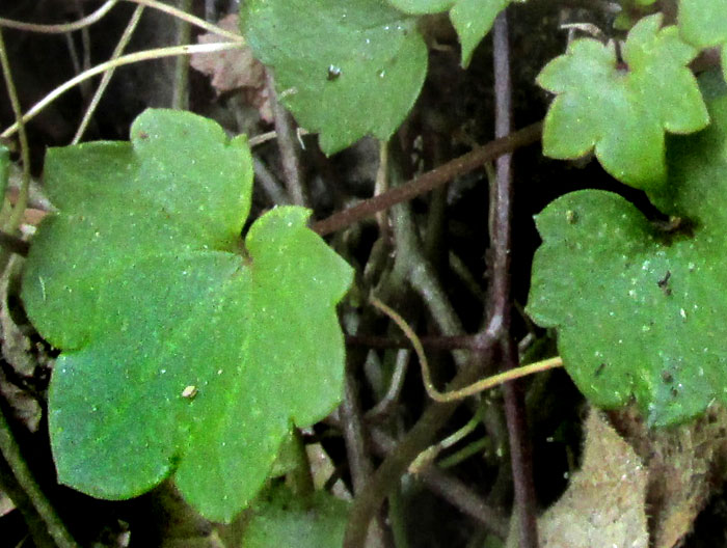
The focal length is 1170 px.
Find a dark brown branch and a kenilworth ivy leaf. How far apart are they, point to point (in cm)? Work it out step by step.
Dark brown branch: pixel (430, 180), depth ~ 8.5 cm
Kenilworth ivy leaf: pixel (178, 316), depth ~ 8.0 cm
Gap in the image plane ~ 2.0 cm
Depth gap = 8.5 - 8.0 = 0.5 cm
Distance = sqrt(gap in the image plane**2 + depth gap**2) = sqrt(2.0**2 + 0.5**2) = 2.1 cm
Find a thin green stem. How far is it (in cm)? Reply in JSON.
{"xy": [473, 386], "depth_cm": 8.5}
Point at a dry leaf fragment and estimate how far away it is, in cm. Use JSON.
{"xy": [234, 70], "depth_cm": 10.0}
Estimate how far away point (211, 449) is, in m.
0.08
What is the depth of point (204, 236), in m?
0.08
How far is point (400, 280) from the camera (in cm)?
9.5
